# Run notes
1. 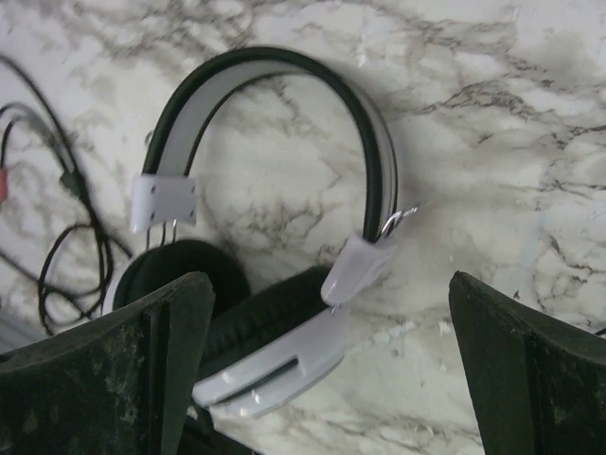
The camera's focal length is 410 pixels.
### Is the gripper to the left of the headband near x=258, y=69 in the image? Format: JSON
{"answer": false}

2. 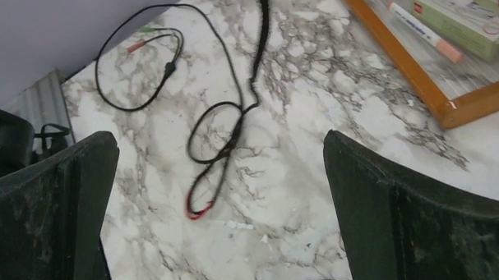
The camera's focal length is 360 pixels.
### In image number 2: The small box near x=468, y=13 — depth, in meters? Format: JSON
{"answer_m": 0.379}

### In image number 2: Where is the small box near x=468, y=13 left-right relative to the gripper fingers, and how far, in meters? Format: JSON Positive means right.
{"right_m": 0.261}

